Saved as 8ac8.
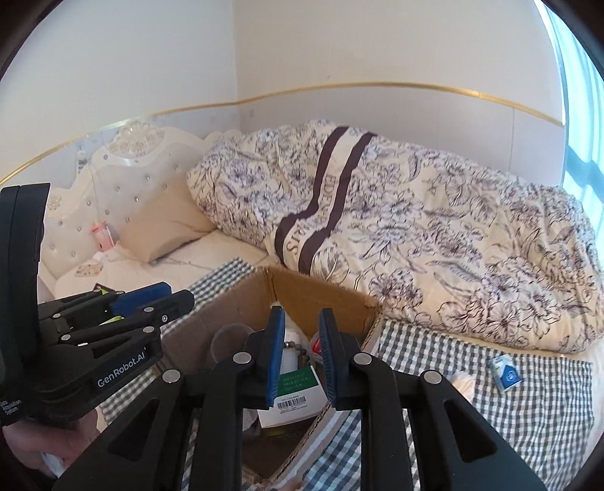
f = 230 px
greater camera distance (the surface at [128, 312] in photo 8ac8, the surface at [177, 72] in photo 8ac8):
The surface at [177, 72] in photo 8ac8
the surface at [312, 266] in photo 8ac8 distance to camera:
53.4 cm
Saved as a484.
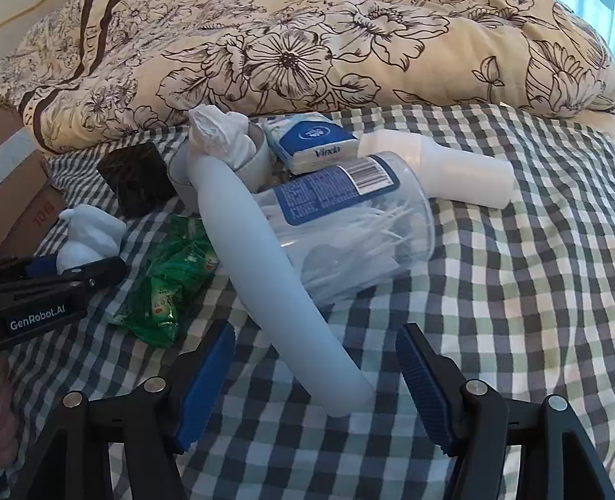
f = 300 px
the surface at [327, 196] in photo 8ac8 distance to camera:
73.4 cm
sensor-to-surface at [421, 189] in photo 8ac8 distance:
62.4 cm
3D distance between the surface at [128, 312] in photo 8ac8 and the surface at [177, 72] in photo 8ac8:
159.8 cm
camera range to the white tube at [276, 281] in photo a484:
10.0 cm
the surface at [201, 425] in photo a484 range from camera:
7.1 cm
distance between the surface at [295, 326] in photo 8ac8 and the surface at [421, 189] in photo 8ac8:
53.8 cm
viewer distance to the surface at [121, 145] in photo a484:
32.0 cm
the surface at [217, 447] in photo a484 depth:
10.8 cm
